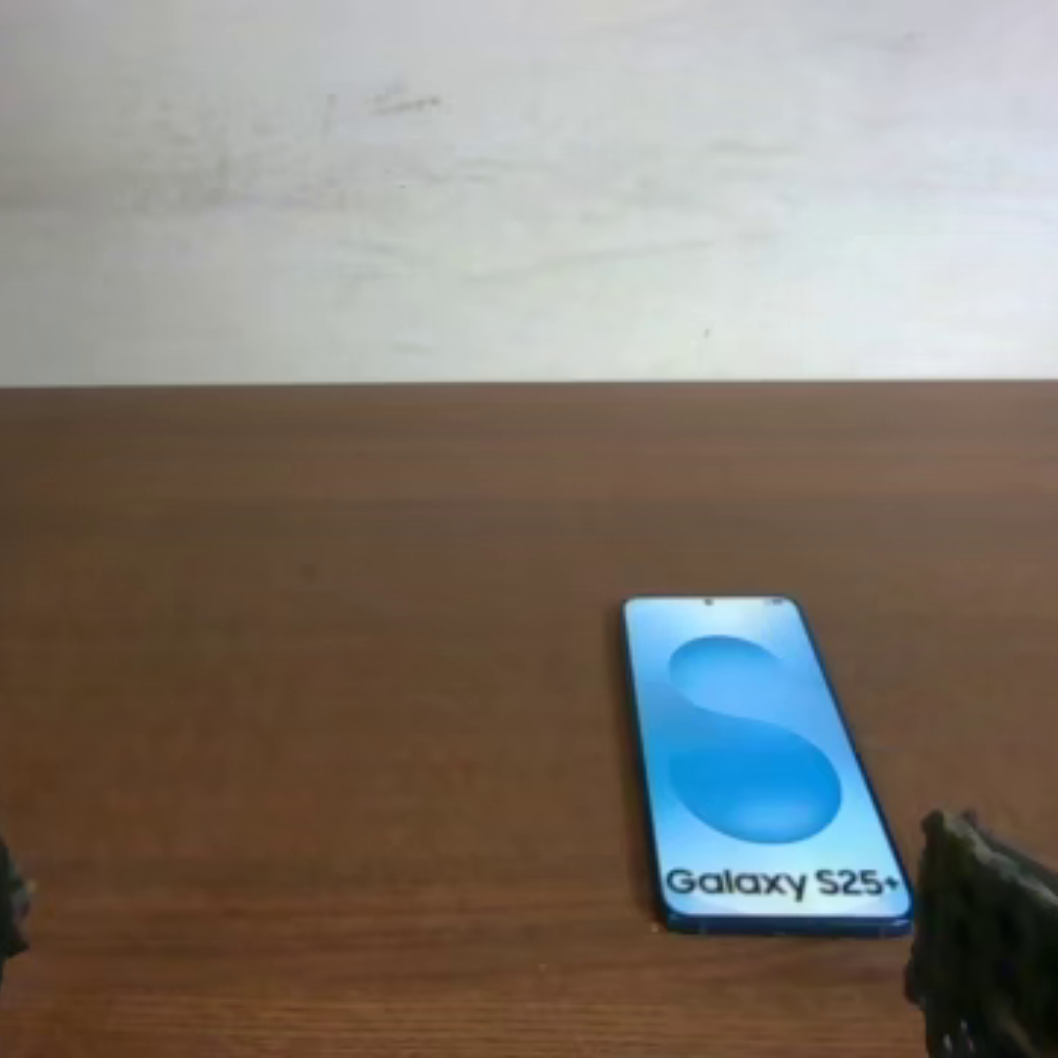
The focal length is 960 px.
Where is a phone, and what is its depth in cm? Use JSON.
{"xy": [768, 836], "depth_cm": 30.0}
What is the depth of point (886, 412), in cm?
57.7
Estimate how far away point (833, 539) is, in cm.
45.9
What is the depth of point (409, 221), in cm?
57.1
